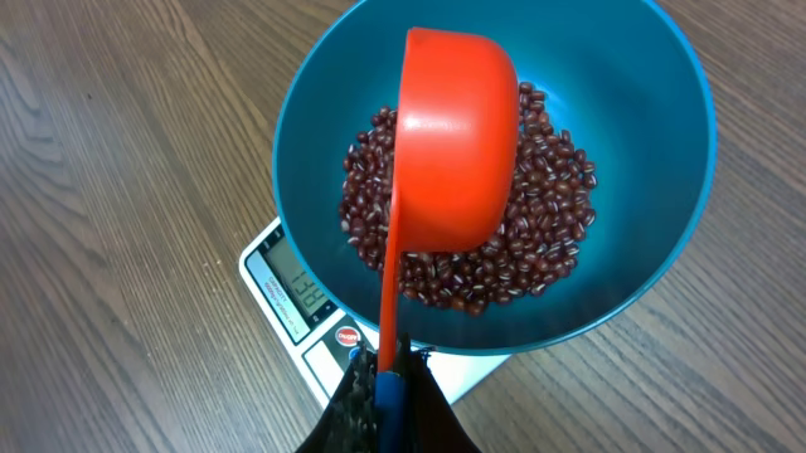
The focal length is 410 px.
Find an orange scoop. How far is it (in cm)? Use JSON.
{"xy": [457, 111], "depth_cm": 9.3}
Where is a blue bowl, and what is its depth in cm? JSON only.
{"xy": [602, 52], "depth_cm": 18.0}
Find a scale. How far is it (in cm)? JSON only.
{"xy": [320, 334], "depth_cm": 24.1}
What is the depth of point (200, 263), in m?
0.293
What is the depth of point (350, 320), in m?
0.236
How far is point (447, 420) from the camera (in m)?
0.063
